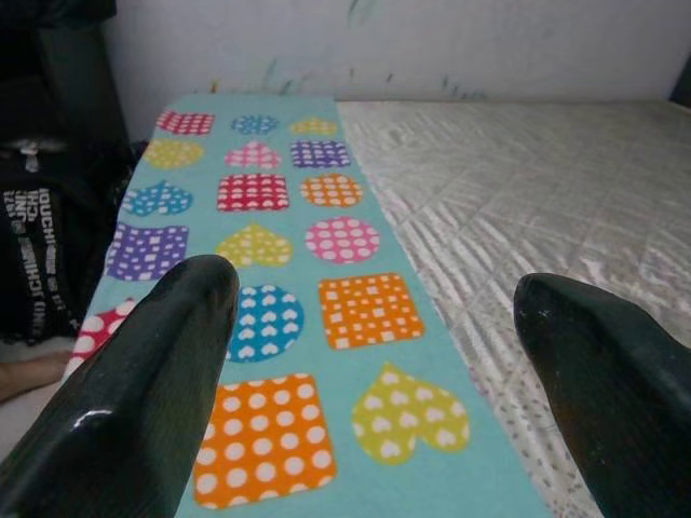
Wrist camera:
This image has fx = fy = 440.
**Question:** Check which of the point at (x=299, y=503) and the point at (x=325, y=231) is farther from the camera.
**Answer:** the point at (x=325, y=231)

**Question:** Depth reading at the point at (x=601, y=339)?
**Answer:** 7.0 centimeters

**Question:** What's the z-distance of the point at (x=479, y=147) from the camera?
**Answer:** 111.4 centimeters

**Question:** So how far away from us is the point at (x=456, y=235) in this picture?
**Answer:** 78.0 centimeters

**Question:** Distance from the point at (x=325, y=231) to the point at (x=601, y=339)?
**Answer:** 70.7 centimeters

